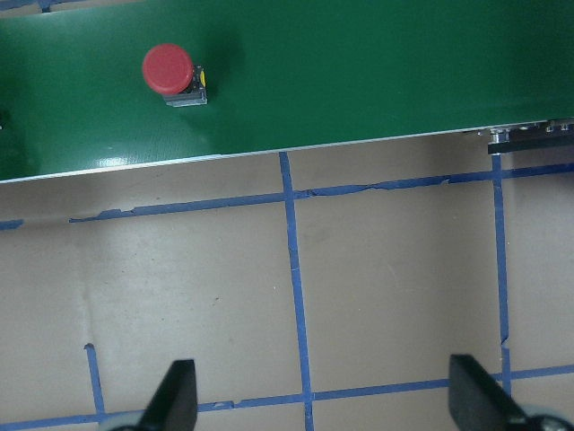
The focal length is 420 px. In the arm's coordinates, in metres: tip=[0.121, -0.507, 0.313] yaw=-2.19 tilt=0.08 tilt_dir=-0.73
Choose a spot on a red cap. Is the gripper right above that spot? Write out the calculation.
Red cap: pixel (168, 66)
Where the gripper would land: (298, 258)
Gap right in the picture ≈ -0.103 m
Gap up in the picture ≈ 0.172 m
Picture right, in the arm's axes = (cos(yaw), sin(yaw)) = (cos(-2.19), sin(-2.19)) = (-0.580, -0.814)
Picture up, in the arm's axes = (-sin(yaw), cos(yaw)) = (0.814, -0.580)
Move = gap right · picture right + gap up · picture up = -0.103 · (-0.580, -0.814) + 0.172 · (0.814, -0.580) = (0.200, -0.016) m
Goal = tip + move = (0.121, -0.507) + (0.200, -0.016) = (0.321, -0.523) m
Distance to move = √(0.200² + (-0.016)²) = 0.201 m
Lined up (within 0.02 m)? 0.201 ≥ 0.02, so no
